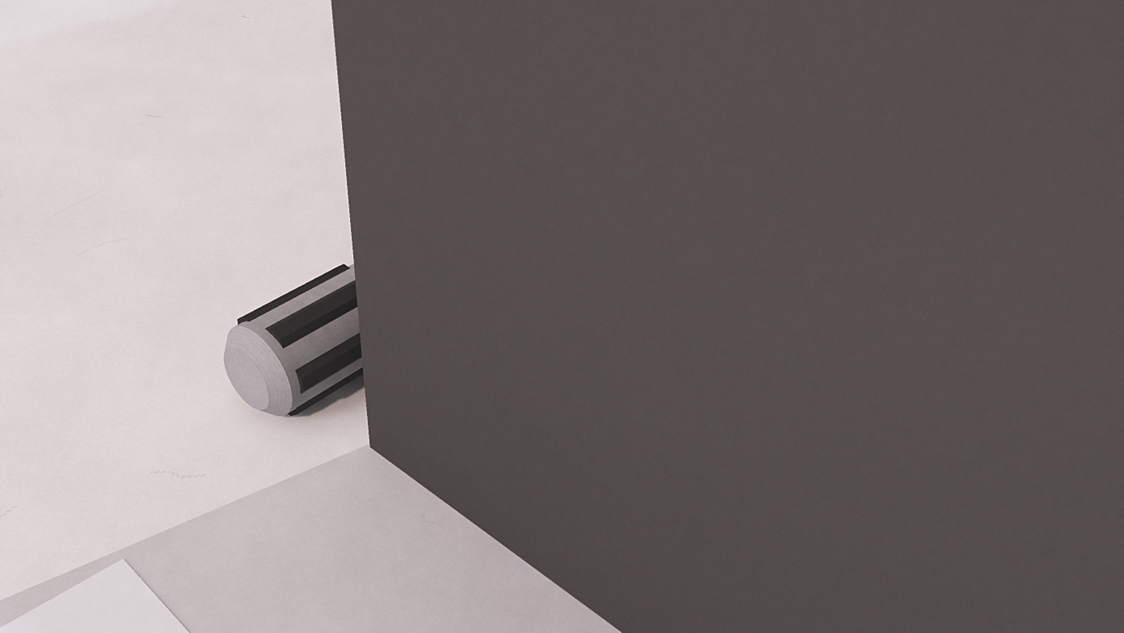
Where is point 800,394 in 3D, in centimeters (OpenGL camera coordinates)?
(2.7, -0.9, -12.6)

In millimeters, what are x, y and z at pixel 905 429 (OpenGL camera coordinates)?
(37, -12, -118)

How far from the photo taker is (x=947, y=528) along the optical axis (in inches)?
4.71

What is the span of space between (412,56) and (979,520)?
9.2 centimetres

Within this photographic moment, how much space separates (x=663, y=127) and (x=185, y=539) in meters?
0.11

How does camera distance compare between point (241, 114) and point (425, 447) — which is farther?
point (241, 114)

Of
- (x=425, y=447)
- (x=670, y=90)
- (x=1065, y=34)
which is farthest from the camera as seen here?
(x=425, y=447)

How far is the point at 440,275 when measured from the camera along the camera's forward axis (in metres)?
0.17

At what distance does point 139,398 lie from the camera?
8.59 inches

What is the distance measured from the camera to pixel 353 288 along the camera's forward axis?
0.22m

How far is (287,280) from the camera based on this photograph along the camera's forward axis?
254mm

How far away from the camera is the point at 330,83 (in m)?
0.34

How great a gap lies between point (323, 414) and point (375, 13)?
9.3 centimetres

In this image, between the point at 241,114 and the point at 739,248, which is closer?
the point at 739,248

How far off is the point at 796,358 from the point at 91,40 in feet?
1.04

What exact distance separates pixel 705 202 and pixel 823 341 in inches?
0.80

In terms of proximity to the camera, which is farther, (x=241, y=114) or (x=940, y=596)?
(x=241, y=114)

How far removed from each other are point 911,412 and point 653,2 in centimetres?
5.2

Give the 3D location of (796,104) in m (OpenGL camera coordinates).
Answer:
(0.024, 0.021, -0.110)

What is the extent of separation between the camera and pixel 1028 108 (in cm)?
9.4

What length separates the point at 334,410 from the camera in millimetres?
217

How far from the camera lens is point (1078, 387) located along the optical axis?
0.10 metres

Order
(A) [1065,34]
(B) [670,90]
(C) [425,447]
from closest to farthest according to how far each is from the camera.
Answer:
(A) [1065,34]
(B) [670,90]
(C) [425,447]
